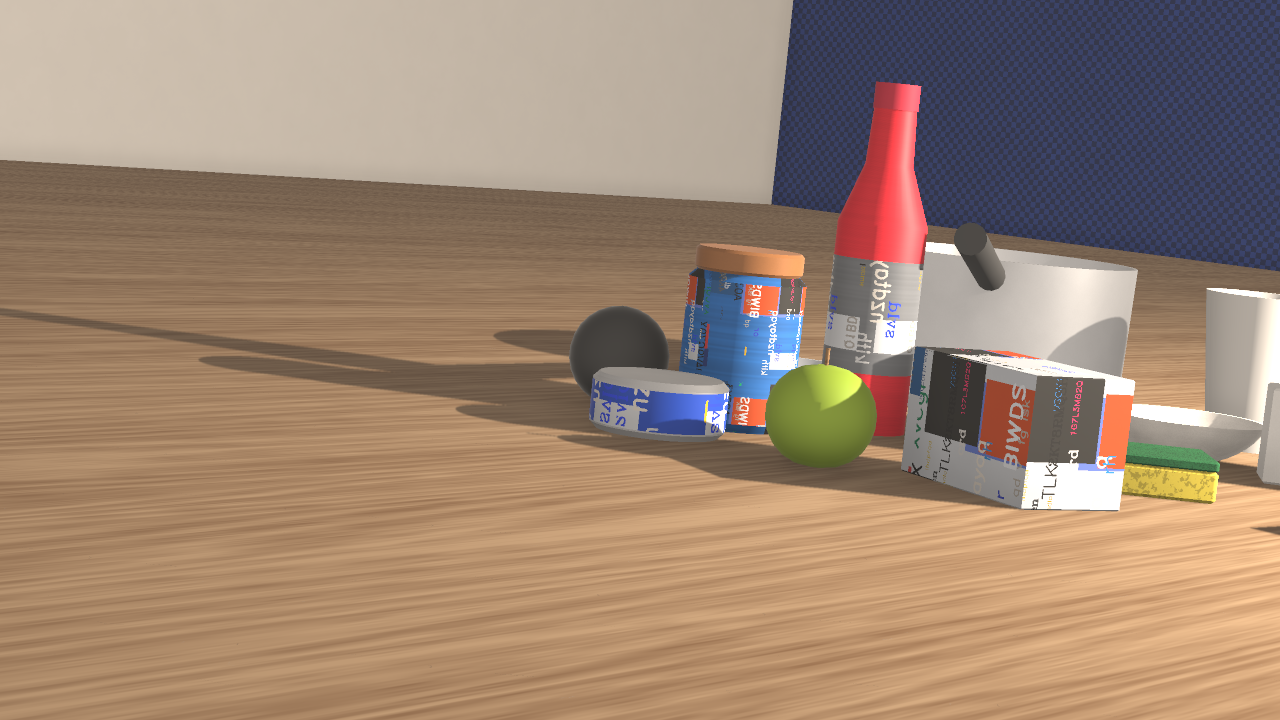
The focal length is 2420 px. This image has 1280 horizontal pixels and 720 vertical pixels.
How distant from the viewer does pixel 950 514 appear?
1297 millimetres

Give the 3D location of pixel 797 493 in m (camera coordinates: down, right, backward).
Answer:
(0.072, 0.086, -1.315)

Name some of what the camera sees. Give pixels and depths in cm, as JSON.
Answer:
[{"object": "bottle", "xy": [881, 262], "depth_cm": 158.3}, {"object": "can", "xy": [659, 404], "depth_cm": 146.2}]

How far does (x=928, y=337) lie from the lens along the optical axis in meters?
1.78

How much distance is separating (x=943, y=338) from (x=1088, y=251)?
3181 mm

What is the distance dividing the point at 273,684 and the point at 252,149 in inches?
147.19

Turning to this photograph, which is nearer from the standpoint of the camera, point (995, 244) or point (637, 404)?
point (637, 404)

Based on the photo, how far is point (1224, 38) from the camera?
493.4 centimetres

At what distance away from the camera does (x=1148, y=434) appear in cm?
162.2

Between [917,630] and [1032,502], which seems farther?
[1032,502]

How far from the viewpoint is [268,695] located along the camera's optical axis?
0.78 meters

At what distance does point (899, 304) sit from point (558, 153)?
11.610 feet

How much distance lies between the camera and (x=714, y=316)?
1531 millimetres

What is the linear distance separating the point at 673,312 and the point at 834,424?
101.3 centimetres

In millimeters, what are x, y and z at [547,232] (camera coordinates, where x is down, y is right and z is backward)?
(-188, -136, -3565)

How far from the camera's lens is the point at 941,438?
1.41 metres

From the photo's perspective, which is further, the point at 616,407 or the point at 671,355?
the point at 671,355

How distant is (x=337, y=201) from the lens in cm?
382.3
